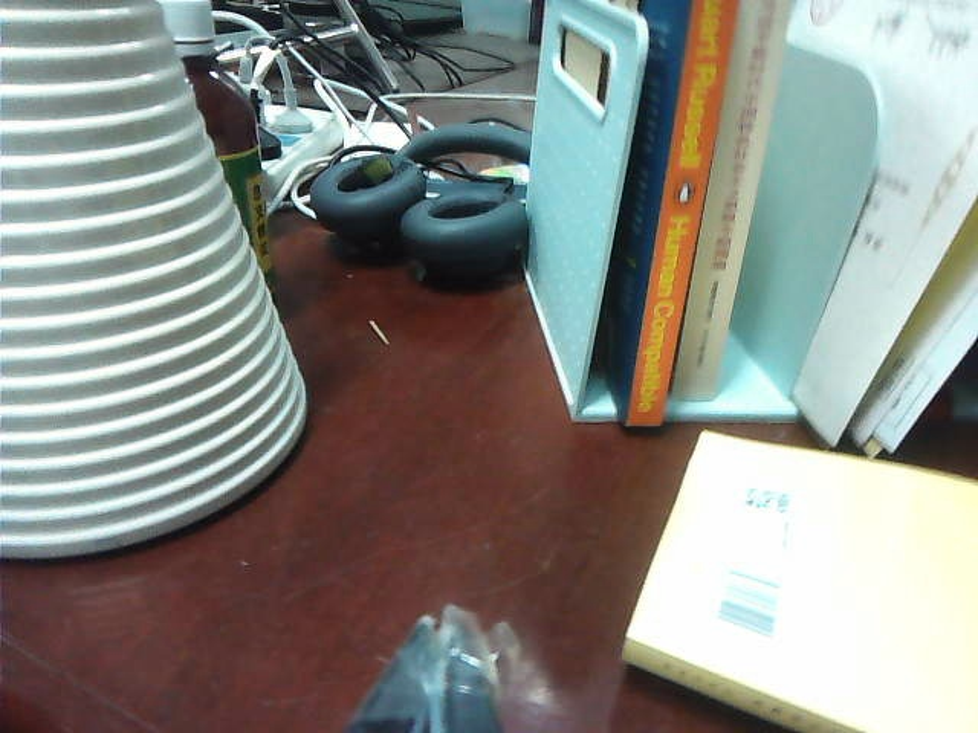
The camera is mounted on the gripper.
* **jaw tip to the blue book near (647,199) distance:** 9 in
